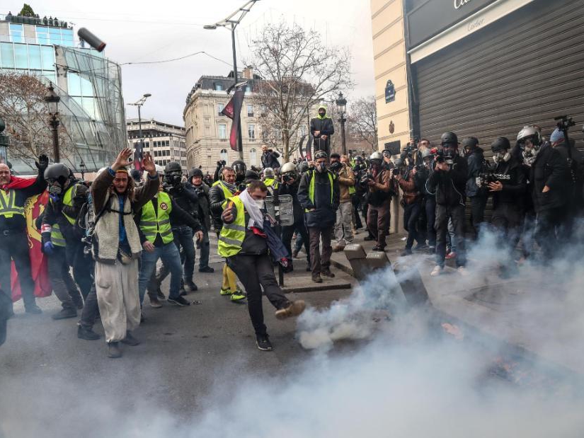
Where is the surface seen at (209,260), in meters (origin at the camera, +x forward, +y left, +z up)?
(10.46, 1.63, -0.83)

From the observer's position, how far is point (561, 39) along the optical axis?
7.53 metres

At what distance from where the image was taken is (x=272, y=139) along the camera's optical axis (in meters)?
38.1

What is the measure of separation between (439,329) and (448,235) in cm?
393

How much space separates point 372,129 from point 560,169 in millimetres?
43128

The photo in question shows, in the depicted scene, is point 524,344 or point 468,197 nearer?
point 524,344

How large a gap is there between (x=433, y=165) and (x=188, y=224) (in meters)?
3.30

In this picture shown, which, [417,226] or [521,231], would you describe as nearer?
[521,231]

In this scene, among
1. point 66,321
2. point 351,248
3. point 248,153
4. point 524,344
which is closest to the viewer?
point 524,344

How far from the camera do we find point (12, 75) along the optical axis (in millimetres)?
30937

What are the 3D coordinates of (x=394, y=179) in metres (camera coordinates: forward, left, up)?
(9.09, -1.80, 0.69)

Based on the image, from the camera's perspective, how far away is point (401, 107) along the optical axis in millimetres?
12408

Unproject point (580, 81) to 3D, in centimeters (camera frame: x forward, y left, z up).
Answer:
(720, -408, 194)

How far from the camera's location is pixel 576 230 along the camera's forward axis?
6.08 meters

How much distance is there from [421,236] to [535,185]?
279 centimetres

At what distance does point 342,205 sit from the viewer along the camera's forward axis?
9767 millimetres

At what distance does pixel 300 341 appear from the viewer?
16.2 ft

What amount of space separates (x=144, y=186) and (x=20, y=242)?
2299 mm

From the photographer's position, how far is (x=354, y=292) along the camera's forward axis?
20.5ft

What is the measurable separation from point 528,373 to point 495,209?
3.16m

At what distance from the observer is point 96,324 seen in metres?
6.04

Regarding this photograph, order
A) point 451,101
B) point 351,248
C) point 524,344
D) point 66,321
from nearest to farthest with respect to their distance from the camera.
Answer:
point 524,344 < point 351,248 < point 66,321 < point 451,101

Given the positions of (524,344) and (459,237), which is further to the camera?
(459,237)
